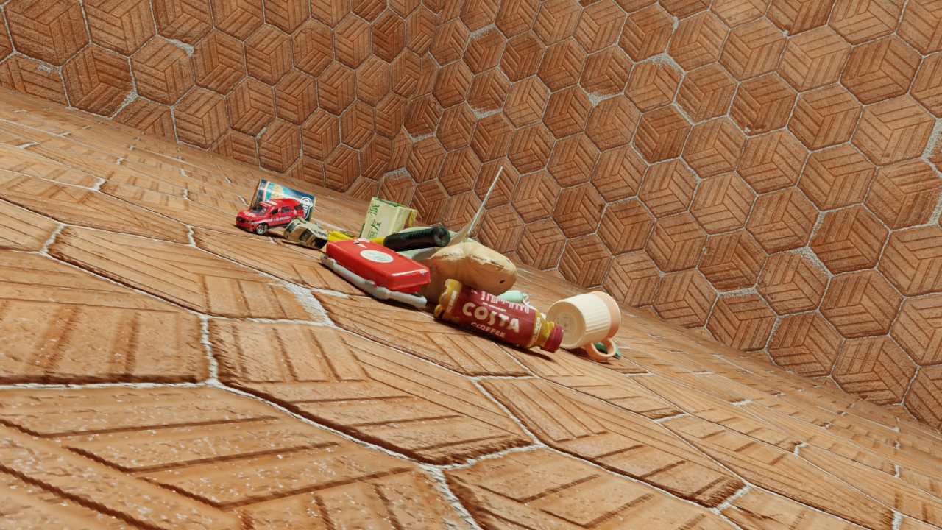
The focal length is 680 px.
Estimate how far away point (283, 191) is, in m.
1.262
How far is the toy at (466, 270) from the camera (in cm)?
97.5
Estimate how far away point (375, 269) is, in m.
0.944
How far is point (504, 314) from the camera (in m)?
0.896
